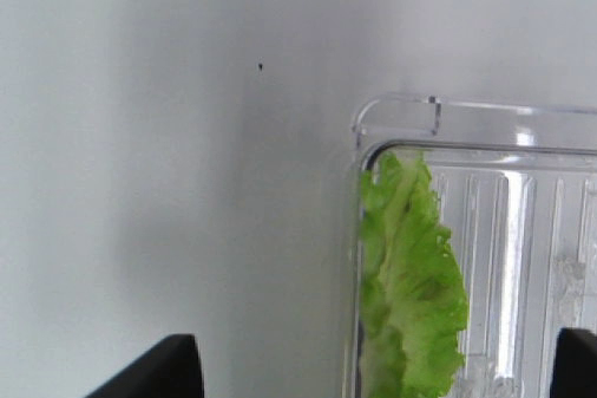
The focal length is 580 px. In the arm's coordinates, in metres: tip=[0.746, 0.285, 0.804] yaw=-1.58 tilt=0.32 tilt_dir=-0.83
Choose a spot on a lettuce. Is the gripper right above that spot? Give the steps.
Lettuce: pixel (413, 298)
Spot straight below the gripper: (375, 372)
Offset right in the picture ≈ 0.028 m
Offset up in the picture ≈ -0.003 m
Picture right, in the arm's axes = (cos(yaw), sin(yaw)) = (cos(-1.58), sin(-1.58)) = (-0.009, -1.000)
Picture up, in the arm's axes = (-sin(yaw), cos(yaw)) = (1.000, -0.009)
Move = offset right × picture right + offset up × picture up = 0.028 × (-0.009, -1.000) + (-0.003) × (1.000, -0.009) = (-0.003, -0.028) m
Goal = tip + move = (0.746, 0.285) + (-0.003, -0.028) = (0.743, 0.257) m
Length of the move = √((-0.003)² + (-0.028)²) = 0.028 m
Lined up (within 0.02 m)? 0.028 ≥ 0.02, so no
